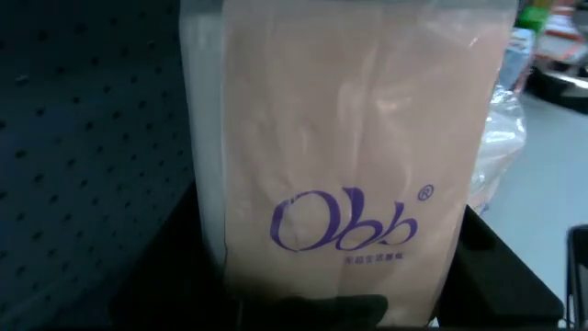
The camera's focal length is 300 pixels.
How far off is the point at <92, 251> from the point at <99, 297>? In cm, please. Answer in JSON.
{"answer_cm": 6.5}

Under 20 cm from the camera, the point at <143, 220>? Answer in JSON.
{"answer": false}

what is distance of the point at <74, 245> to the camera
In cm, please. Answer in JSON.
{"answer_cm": 30.1}

